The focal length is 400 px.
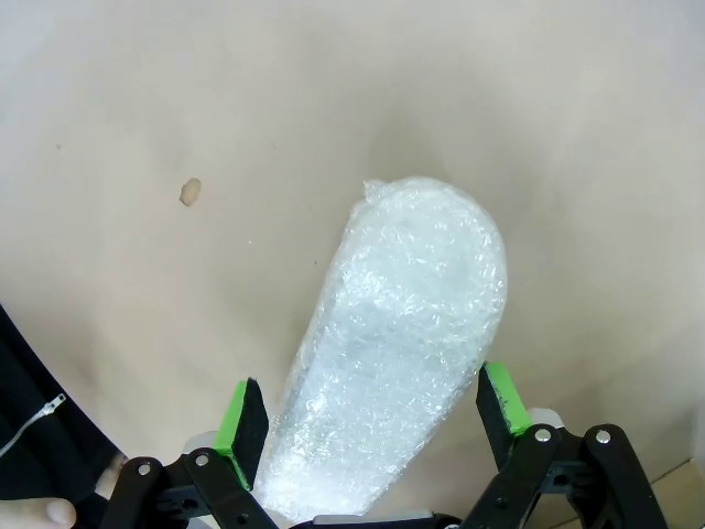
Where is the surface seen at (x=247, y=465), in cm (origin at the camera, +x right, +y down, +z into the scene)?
(-3.2, 6.2, 11.1)

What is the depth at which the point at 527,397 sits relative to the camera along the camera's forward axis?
21.4cm

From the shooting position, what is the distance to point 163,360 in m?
0.237

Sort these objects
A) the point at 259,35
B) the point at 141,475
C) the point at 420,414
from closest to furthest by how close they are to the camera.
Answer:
the point at 141,475 → the point at 420,414 → the point at 259,35

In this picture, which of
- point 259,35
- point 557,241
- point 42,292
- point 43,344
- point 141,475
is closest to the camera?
point 141,475

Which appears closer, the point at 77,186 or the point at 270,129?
the point at 270,129

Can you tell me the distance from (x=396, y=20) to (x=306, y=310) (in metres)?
0.146

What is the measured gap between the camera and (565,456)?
0.284 ft

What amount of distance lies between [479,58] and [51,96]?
0.231m

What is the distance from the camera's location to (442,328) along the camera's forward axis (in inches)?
4.31

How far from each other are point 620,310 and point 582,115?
10.8 cm

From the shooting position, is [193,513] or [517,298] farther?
[517,298]

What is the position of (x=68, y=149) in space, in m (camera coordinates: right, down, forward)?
(-0.164, -0.069, 0.183)

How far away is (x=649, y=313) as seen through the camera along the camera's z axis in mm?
182

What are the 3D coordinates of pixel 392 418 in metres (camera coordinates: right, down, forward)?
(0.014, 0.050, 0.125)

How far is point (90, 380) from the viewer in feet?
0.857

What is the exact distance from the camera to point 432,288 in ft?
0.350

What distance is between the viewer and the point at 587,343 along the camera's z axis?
194mm

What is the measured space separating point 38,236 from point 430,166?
0.828 ft

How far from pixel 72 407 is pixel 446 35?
0.477 m

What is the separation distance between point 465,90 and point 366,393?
4.95 inches

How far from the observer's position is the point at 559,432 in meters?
0.092

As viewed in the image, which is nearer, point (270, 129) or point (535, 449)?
point (535, 449)
